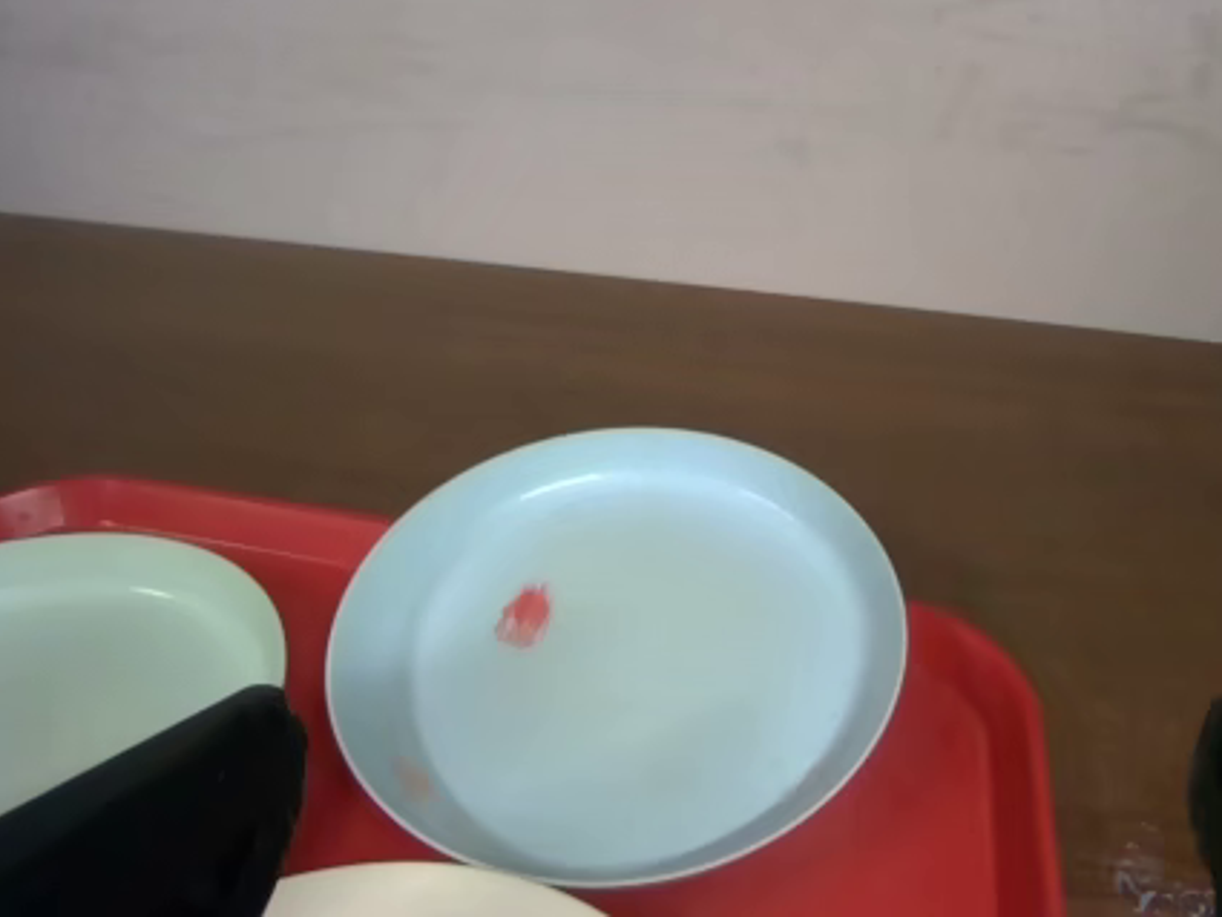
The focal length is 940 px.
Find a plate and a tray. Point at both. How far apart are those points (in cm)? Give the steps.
Plate: pixel (619, 633), depth ≈ 32.9 cm
Tray: pixel (927, 843), depth ≈ 27.4 cm
Offset in the image plane ≈ 10.9 cm
Depth offset = 32.9 - 27.4 = 5.5 cm
Total distance = √(offset in the image plane² + depth offset²) = √(10.9² + 5.5²) = 12.2 cm
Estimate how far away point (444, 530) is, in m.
0.346
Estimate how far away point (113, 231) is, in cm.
67.6
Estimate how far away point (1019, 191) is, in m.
0.581
